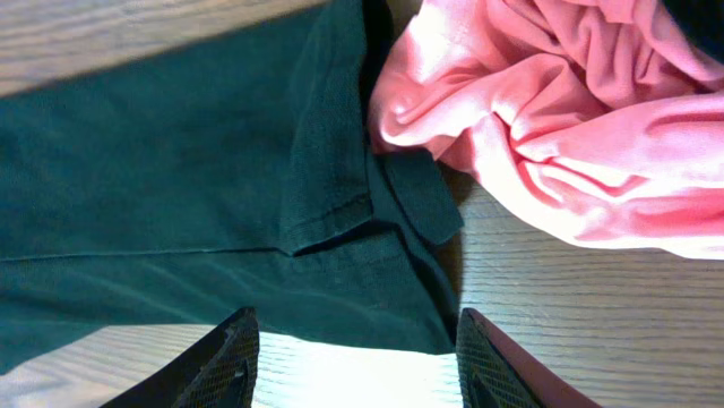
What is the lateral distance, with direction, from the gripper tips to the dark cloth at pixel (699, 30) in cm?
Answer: right 9.7 cm
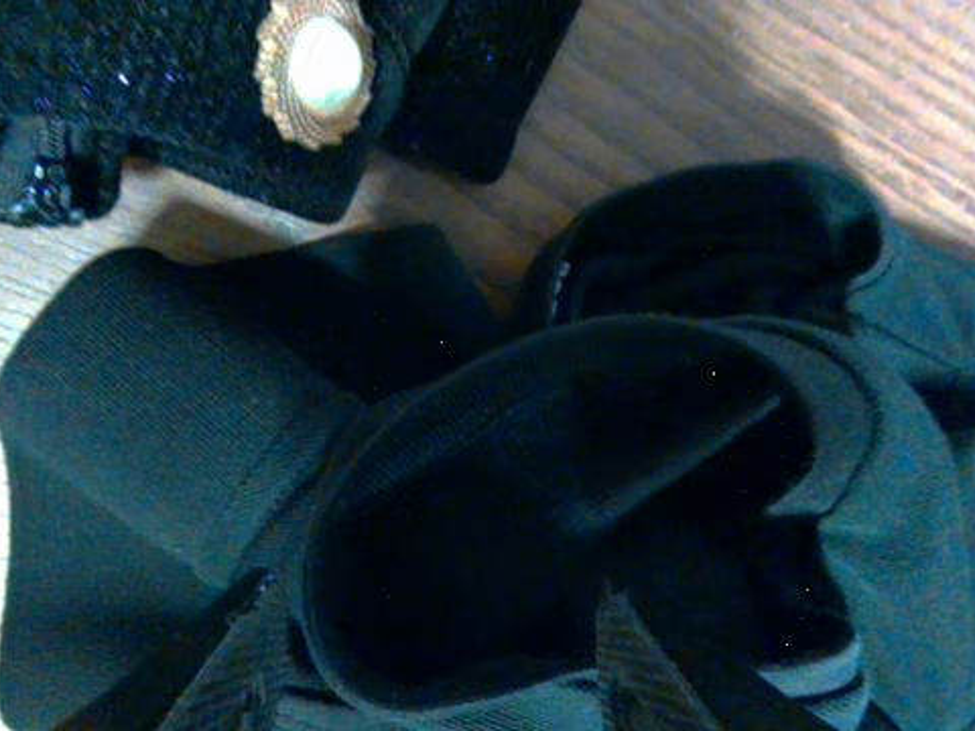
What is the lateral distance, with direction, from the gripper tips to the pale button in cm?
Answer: left 1.4 cm
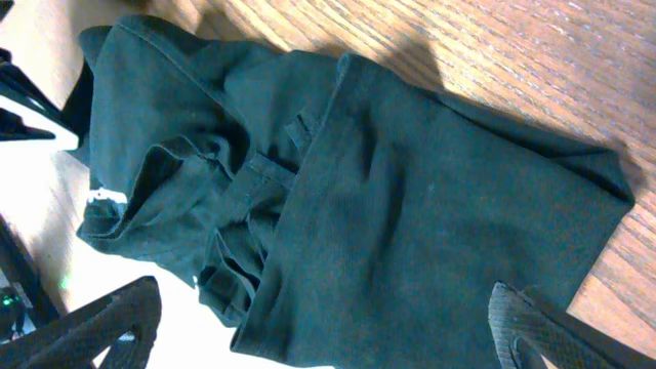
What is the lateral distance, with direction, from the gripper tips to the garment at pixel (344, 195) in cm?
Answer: right 1.1 cm
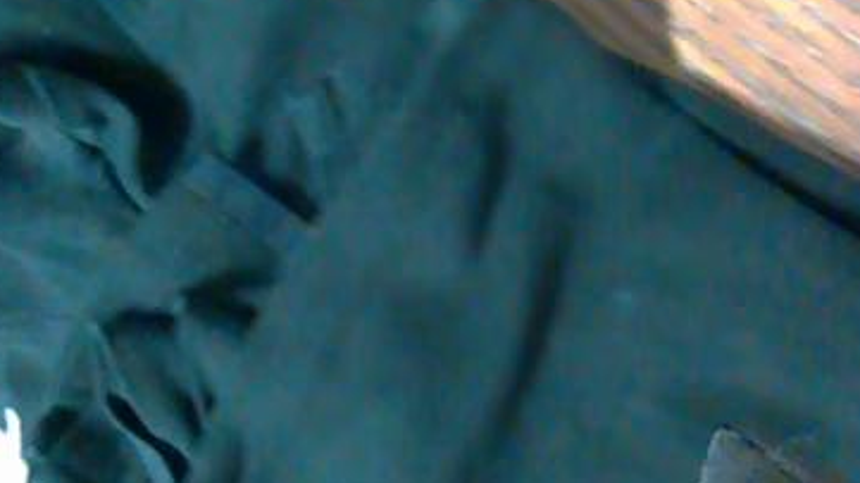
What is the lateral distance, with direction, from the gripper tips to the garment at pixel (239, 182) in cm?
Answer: left 2.3 cm
